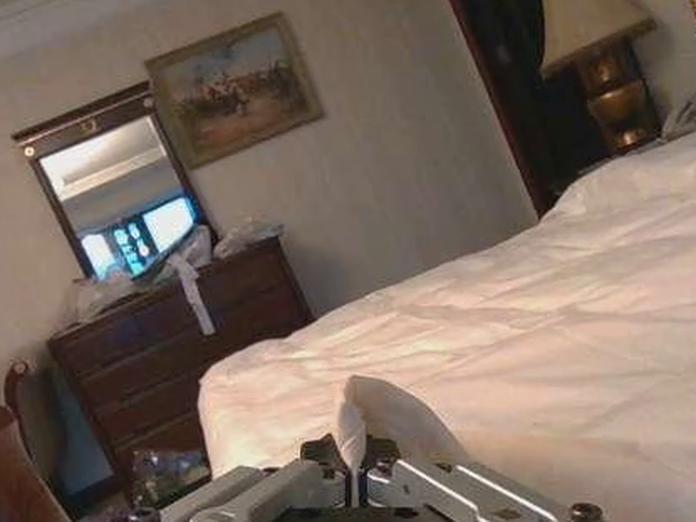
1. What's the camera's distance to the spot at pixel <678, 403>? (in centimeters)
51.9cm
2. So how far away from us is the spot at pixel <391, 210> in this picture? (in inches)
150.6in
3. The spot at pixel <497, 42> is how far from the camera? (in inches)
151.2in
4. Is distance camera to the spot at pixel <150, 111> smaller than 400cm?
yes
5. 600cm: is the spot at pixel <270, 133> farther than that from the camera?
no
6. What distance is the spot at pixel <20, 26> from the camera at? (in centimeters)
335.1cm
